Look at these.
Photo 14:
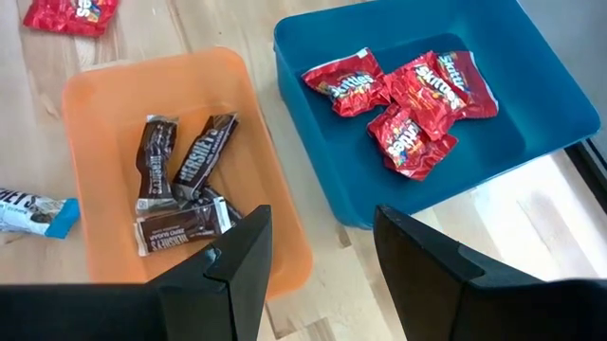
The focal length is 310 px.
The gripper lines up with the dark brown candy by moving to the left.
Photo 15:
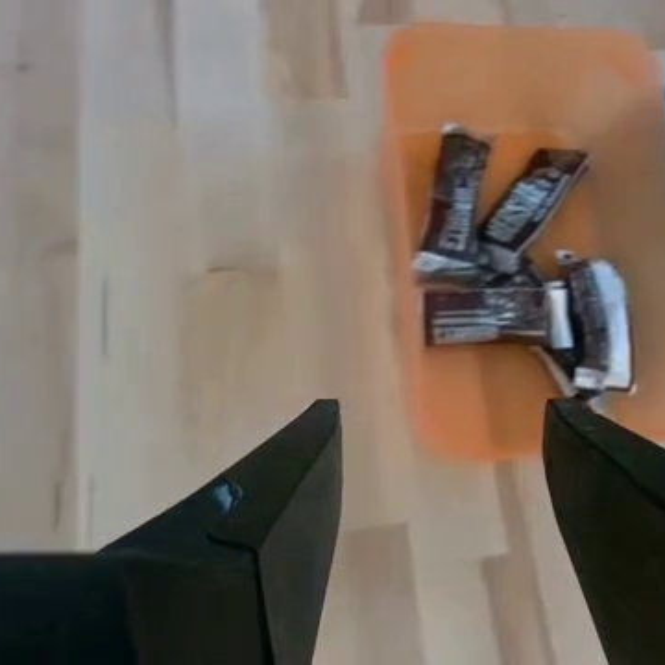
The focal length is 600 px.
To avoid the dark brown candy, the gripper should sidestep left.
